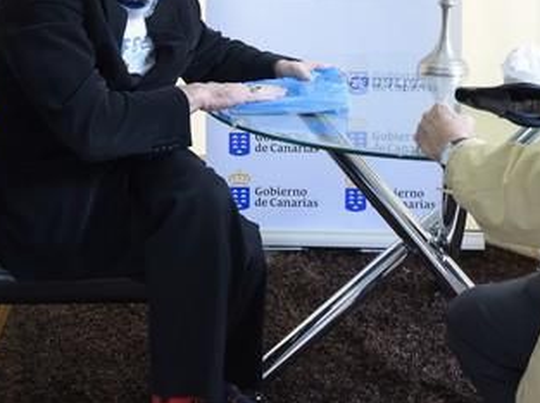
**Depth to the black trousers at (171, 260), please. Report lengths in meters.**
It's 2.43 m away.

